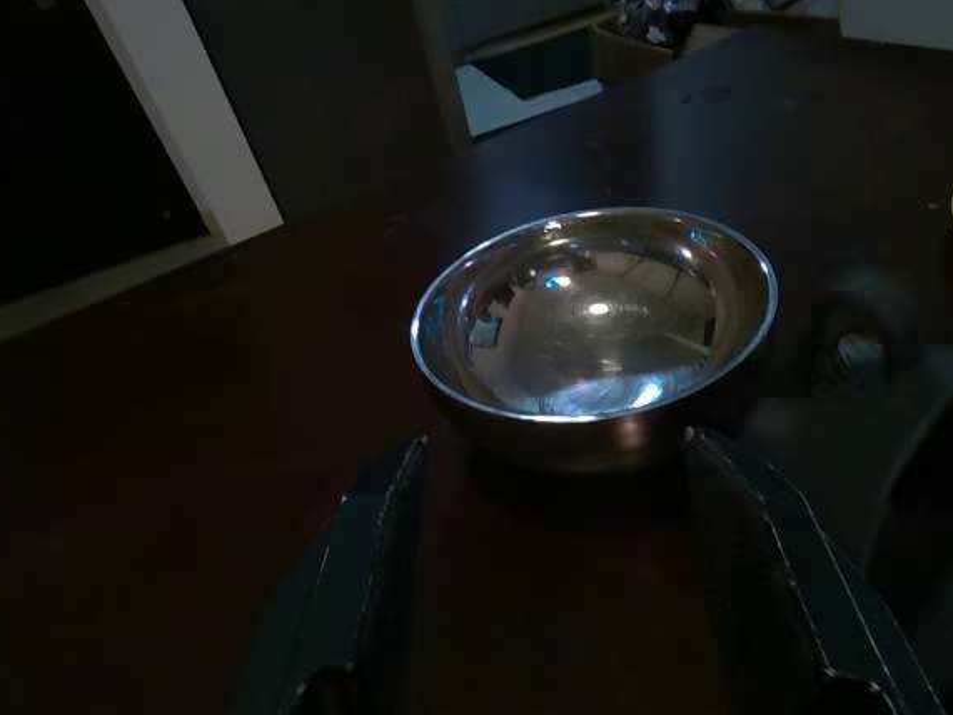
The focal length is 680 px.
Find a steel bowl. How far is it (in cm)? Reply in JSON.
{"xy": [598, 329], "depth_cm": 34.1}
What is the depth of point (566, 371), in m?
0.325
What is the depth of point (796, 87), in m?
0.602
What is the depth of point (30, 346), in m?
0.541
